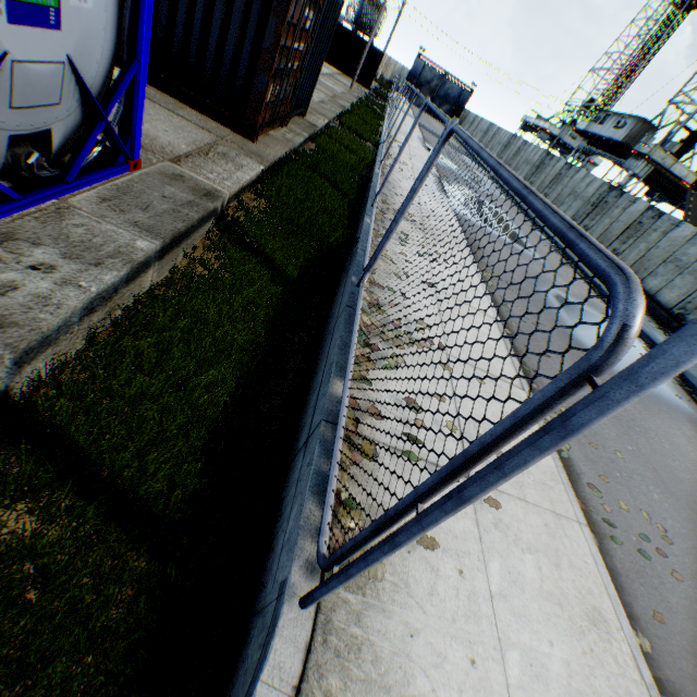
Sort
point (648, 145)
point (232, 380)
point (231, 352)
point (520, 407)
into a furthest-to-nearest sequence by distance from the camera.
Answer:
1. point (648, 145)
2. point (231, 352)
3. point (232, 380)
4. point (520, 407)

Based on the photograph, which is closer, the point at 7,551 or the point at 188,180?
the point at 7,551

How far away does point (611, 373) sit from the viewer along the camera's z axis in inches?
314

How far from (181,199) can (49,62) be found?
173 cm

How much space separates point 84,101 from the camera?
331 centimetres

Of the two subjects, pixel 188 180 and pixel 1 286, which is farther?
pixel 188 180

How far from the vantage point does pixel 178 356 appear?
3.43 m

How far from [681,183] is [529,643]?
3741 cm

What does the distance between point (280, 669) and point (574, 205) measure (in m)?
28.6

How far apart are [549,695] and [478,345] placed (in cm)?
391

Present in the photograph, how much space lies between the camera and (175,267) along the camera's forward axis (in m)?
4.18

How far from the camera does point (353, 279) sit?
4.99 meters

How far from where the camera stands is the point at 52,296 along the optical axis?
2.61m

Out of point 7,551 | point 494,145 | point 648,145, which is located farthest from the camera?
point 494,145

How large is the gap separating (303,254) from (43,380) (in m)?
4.12

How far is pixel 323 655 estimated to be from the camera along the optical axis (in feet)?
6.10

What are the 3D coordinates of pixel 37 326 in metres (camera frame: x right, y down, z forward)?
(-2.14, -0.15, 2.40)

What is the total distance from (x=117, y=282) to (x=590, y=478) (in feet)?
19.4

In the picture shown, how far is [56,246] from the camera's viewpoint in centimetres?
296

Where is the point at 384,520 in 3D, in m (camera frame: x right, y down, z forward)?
(0.15, 0.73, 1.48)

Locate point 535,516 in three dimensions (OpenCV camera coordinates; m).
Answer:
(1.78, 1.60, 3.31)

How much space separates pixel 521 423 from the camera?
3.33 feet

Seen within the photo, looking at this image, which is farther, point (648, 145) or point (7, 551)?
point (648, 145)
